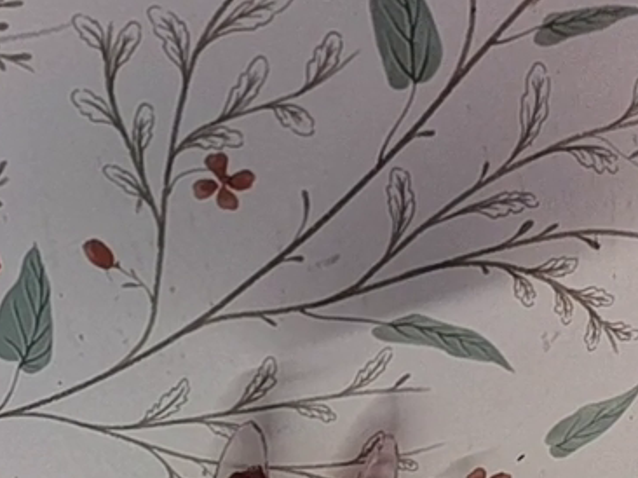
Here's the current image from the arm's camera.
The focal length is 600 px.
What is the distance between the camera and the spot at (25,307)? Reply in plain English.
The camera is 0.130 meters from the spot at (25,307).

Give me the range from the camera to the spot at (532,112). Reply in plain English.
I'd estimate 0.122 meters.

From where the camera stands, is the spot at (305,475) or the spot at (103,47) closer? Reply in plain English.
The spot at (103,47), it seems.

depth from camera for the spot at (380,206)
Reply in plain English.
Maybe 0.126 meters.

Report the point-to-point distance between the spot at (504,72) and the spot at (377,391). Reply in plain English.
0.077 meters or so.

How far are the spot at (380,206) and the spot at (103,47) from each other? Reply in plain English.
Estimated: 0.068 meters.

